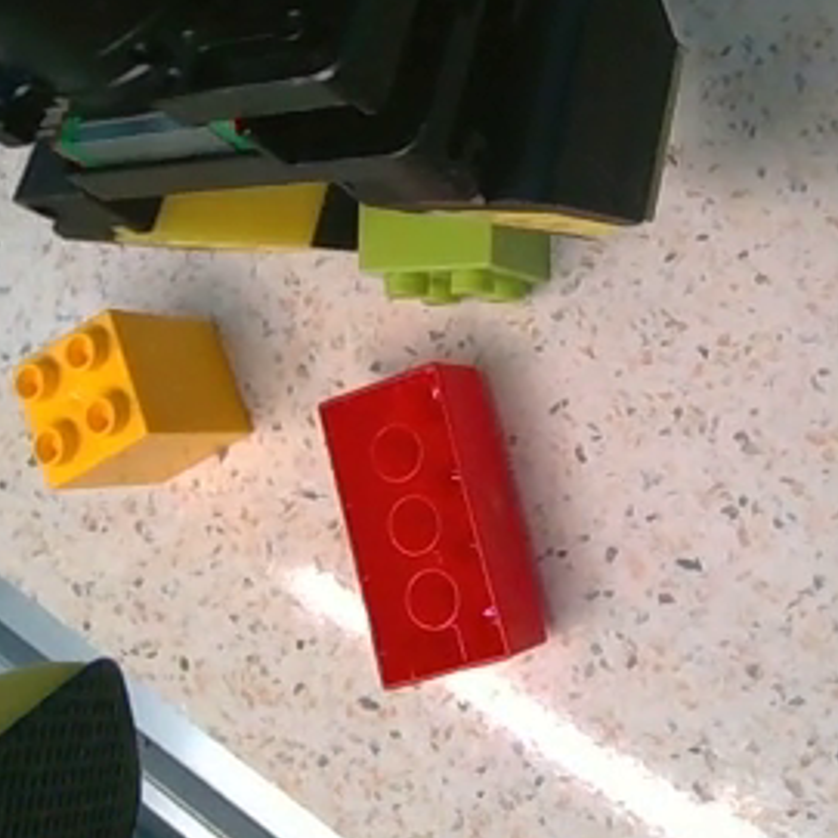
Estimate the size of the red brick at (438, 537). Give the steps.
Real size ≈ 6.4 cm
Opposite edges: (400, 373), (469, 668)
Size in pixels = √((469 - 400)² + (668 - 373)²) = 303 px
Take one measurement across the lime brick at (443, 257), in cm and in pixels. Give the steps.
Real size ≈ 4.2 cm
Opposite edges: (359, 251), (550, 265)
Size in pixels = √((550 - 359)² + (265 - 251)²) = 192 px
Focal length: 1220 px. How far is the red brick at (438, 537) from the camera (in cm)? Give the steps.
Depth = focal length · real size / size in pixels = 1220 · 6.4 / 303 = 25.8 cm
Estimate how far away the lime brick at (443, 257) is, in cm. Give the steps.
Depth = focal length · real size / size in pixels = 1220 · 4.2 / 192 = 26.7 cm
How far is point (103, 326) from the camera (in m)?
0.275
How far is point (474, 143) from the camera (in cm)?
17.3
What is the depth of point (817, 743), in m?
0.244
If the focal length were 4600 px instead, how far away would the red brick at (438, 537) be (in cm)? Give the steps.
Depth = focal length · real size / size in pixels = 4600 · 6.4 / 303 = 97.2 cm
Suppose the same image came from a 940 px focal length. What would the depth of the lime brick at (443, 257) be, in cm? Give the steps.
Depth = focal length · real size / size in pixels = 940 · 4.2 / 192 = 20.6 cm
